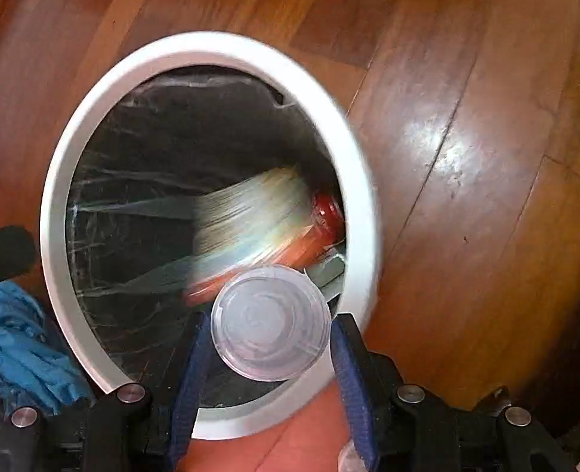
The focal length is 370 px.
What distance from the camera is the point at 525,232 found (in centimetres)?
35.1

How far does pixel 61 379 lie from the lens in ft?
1.600

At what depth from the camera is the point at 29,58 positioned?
28.83 inches

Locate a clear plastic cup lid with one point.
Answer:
(271, 324)

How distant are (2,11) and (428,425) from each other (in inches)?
64.85

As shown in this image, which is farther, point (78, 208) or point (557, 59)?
point (557, 59)

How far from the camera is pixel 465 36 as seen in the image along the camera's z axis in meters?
0.370

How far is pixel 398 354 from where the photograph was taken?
0.403m

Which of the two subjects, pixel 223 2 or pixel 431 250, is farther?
pixel 223 2

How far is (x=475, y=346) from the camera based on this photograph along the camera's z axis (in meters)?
0.370

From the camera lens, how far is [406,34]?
39.8 cm

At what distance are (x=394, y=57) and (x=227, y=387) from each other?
40.4cm

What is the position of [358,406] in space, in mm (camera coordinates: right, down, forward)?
(17, 42, 83)

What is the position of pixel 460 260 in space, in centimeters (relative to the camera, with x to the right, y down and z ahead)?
(19.0, 2.8, 37.9)

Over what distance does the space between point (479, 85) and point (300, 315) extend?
1.237 feet

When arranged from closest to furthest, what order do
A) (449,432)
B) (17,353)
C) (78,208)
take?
(449,432) < (78,208) < (17,353)

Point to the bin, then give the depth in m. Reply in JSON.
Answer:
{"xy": [106, 98], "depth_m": 0.216}

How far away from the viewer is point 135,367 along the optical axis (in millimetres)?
240

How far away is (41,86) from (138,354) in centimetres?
79.3
